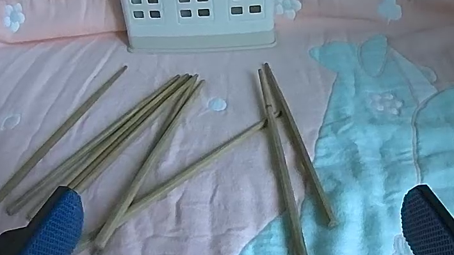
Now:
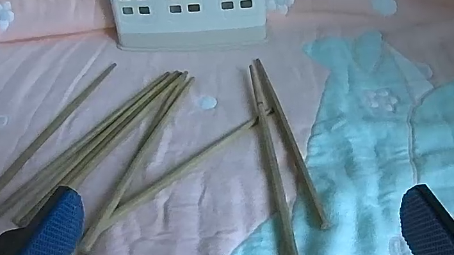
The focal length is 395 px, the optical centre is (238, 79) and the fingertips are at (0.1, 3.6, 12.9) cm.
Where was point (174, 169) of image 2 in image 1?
[186, 168]
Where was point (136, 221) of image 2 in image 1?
[149, 218]
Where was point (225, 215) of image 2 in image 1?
[235, 213]
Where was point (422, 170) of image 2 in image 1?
[426, 171]
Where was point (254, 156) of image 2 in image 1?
[263, 156]
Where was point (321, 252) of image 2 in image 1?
[328, 249]
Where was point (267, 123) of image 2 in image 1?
[276, 125]
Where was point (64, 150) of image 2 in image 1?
[77, 149]
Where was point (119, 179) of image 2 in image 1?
[132, 178]
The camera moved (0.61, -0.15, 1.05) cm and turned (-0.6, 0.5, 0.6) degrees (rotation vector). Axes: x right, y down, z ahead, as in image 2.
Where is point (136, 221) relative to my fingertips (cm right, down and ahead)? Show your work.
Same point in image 1: (149, 218)
Lens distortion: too large to triangulate
Estimated depth ≈ 26.3 cm
Right of the camera ≈ -7.3 cm
Down from the camera ≈ 10.2 cm
From the fingertips = (right, down, depth) - fingertips = (-7.3, 10.2, 26.3) - (0.1, 3.6, 12.9) = (-7.4, 6.6, 13.4) cm
Between the fingers? no
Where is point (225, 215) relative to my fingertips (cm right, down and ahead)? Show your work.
Same point in image 1: (235, 213)
Lens distortion: small
Without the rotation = (235, 213) rotated by (0.6, -0.5, -0.6) degrees = (233, 208)
Shift in x = 233 - 225 = 8 px, too small to triangulate
Estimated depth ≈ 26.7 cm
Right of the camera ≈ -1.0 cm
Down from the camera ≈ 9.6 cm
From the fingertips = (right, down, depth) - fingertips = (-1.0, 9.6, 26.7) - (0.1, 3.6, 12.9) = (-1.1, 6.0, 13.8) cm
Between the fingers? no
